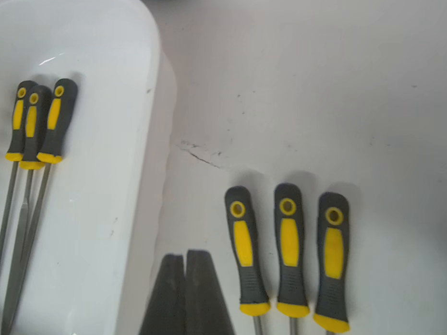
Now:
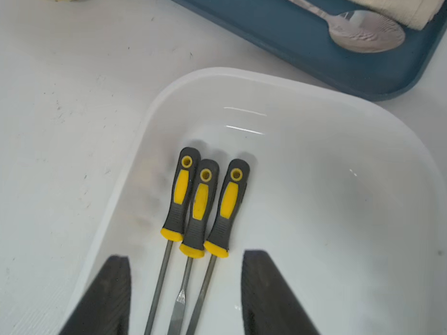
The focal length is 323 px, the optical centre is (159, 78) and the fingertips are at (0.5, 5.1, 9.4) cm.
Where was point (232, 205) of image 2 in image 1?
[56, 117]
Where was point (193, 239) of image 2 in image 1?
[29, 154]
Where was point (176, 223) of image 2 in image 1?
[17, 146]
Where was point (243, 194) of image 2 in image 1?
[72, 107]
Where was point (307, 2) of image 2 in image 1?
out of view
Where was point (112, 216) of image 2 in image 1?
out of view
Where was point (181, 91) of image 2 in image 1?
out of view
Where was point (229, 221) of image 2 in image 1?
[58, 132]
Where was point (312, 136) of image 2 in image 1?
[105, 37]
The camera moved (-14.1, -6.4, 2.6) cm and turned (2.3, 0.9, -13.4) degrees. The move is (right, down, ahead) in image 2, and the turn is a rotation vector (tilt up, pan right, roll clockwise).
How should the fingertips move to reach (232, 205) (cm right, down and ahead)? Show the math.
Same point in image 1: (56, 117)
Lens distortion: small
Corrected for the turn = (56, 117) rotated by (-2.3, -0.9, 13.4) degrees = (42, 105)
Disparity in x = 42 - 232 = -190 px
Pixels from centre = 42 - 159 = -117 px
Depth = (focal length * move right - pixels from centre * move ahead) / disparity = (323 * (-14.1) - (-117) * 2.6) / (-190) = (-4554.3 - (-304.2)) / (-190) = -4250.1 / (-190) = 22.4 cm
Right of the camera: about 5.0 cm
Down from the camera: about 8.2 cm
Offset = (right, down, depth) - fingertips = (5.0, 8.2, 22.4) - (0.5, 5.1, 9.4) = (4.5, 3.1, 13.0) cm
Between the fingers? no
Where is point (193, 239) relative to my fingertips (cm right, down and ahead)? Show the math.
Same point in image 1: (29, 154)
Lens distortion: small
Corrected for the turn = (29, 154) rotated by (-2.3, -0.9, 13.4) degrees = (6, 135)
Disparity in x = 6 - 193 = -187 px
Pixels from centre = 6 - 159 = -153 px
Depth = (focal length * move right - pixels from centre * move ahead) / disparity = (323 * (-14.1) - (-153) * 2.6) / (-187) = (-4554.3 - (-397.8)) / (-187) = -4156.5 / (-187) = 22.2 cm
Right of the camera: about 2.3 cm
Down from the camera: about 10.3 cm
Offset = (right, down, depth) - fingertips = (2.3, 10.3, 22.2) - (0.5, 5.1, 9.4) = (1.8, 5.2, 12.8) cm
Between the fingers? no
